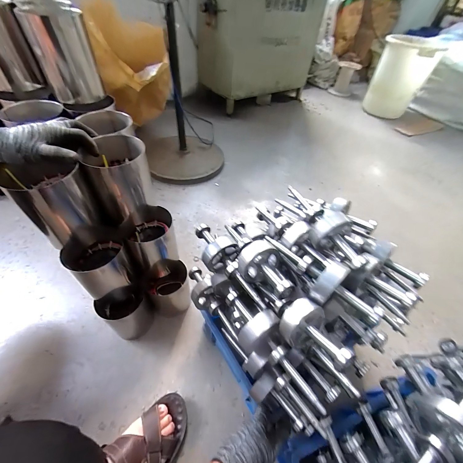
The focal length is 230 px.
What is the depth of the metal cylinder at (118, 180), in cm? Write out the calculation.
Edges: (117, 135), (117, 227)
Physical span ≈ 21.8 cm
Span in pixels = 227 − 135 = 92 px
Distance = focal length × physical span / span in pixels = 230 × 21.8 / 92 = 54.5 cm
